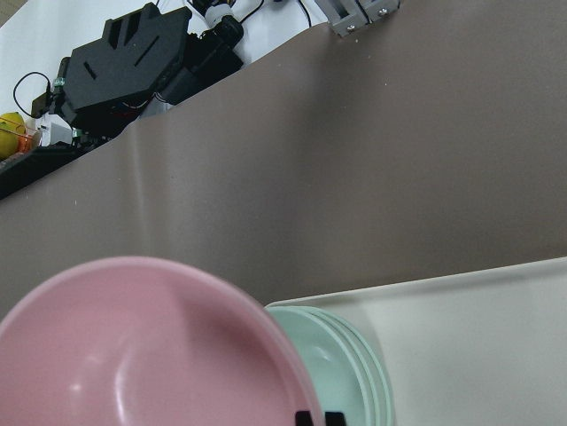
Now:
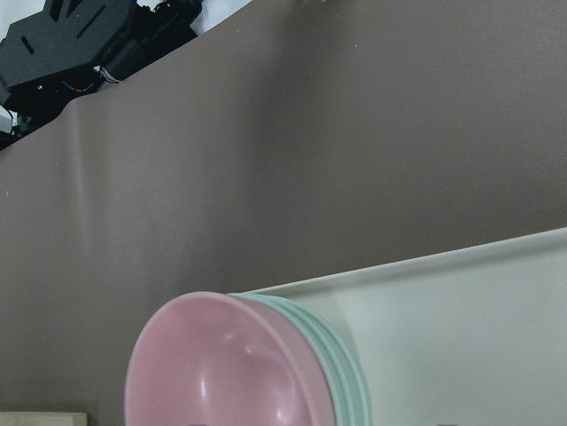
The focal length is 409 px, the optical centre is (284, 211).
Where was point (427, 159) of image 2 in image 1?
[447, 190]
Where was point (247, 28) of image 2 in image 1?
[288, 63]
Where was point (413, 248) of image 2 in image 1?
[434, 268]
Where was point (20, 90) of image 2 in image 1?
[84, 111]
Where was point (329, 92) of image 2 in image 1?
[361, 126]
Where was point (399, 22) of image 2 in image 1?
[424, 65]
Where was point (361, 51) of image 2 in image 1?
[391, 90]
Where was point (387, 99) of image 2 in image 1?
[413, 135]
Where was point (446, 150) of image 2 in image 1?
[464, 183]
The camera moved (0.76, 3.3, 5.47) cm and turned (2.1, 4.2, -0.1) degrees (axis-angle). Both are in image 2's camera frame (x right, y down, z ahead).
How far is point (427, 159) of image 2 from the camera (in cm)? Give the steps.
In image 1: (447, 190)
Lens distortion: small
Corrected for the turn = (447, 190) rotated by (-2.1, -4.2, 0.1) degrees = (413, 206)
Shift in y = 206 - 159 = 47 px
Pixels from centre = 206 - 211 = -5 px
Depth = (focal length · move down - pixels from centre · move ahead) / shift = (409 · 3.3 - (-5) · 5.47) / 47 = (1349.7 - (-27.35)) / 47 = 1377.05 / 47 = 29.3 cm
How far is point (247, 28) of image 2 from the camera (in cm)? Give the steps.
In image 1: (288, 63)
Lens distortion: small
Corrected for the turn = (288, 63) rotated by (-2.1, -4.2, 0.1) degrees = (258, 79)
Shift in y = 79 - 28 = 51 px
Pixels from centre = 79 - 211 = -132 px
Depth = (focal length · move down - pixels from centre · move ahead) / shift = (409 · 3.3 - (-132) · 5.47) / 51 = (1349.7 - (-722.04)) / 51 = 2071.74 / 51 = 40.6 cm
